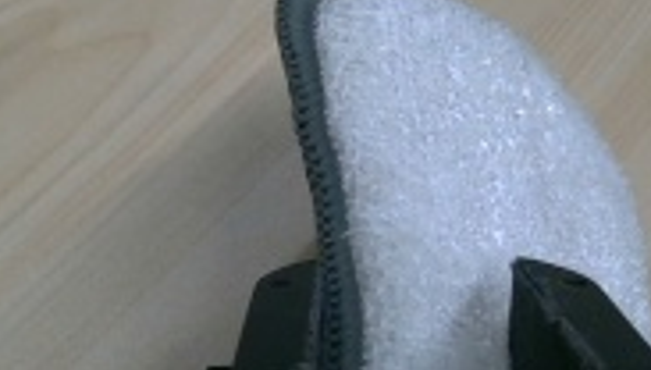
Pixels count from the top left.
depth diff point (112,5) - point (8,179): 3.3 cm
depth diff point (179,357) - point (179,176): -2.5 cm
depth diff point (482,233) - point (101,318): -2.6 cm
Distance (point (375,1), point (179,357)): 7.8 cm
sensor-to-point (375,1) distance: 15.2 cm
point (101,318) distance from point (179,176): 3.7 cm
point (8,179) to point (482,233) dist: 10.2 cm
